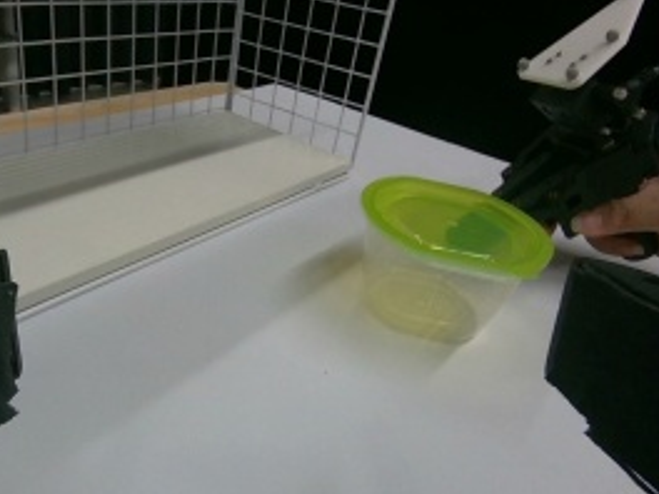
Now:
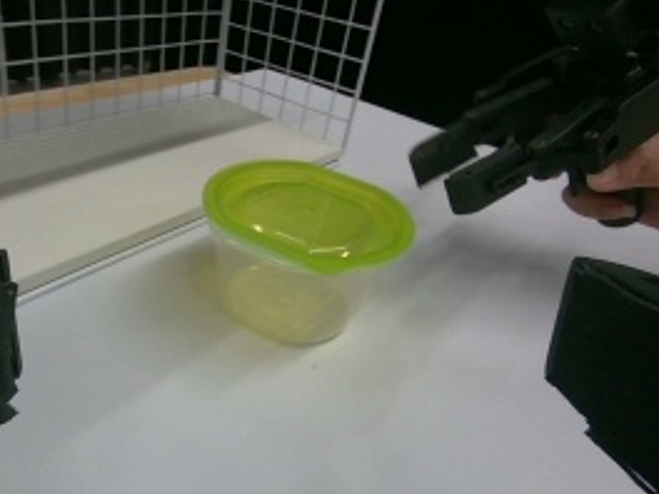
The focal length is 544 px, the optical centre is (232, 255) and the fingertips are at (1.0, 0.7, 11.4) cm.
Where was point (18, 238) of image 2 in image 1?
[38, 248]
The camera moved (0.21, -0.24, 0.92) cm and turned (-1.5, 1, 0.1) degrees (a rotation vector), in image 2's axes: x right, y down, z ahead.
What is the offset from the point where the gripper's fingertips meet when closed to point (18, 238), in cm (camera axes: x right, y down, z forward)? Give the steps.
Same point in image 1: (38, 248)
Lens distortion: small
Without the rotation = (38, 248) rotated by (1.5, -1, -0.1) degrees = (27, 234)
Disparity in x = 27 - 18 = 9 px, too small to triangulate
Estimated depth ≈ 29.5 cm
Right of the camera = (x - centre x) · depth / focal length = (18 - 232) · 29.5 / 544 = -11.6 cm
Down from the camera = (y - centre y) · depth / focal length = (238 - 255) · 29.5 / 544 = -0.9 cm
From the fingertips = (right, down, depth) - fingertips = (-11.6, -0.9, 29.5) - (1.0, 0.7, 11.4) = (-12.6, -1.6, 18.1) cm
Between the fingers? no
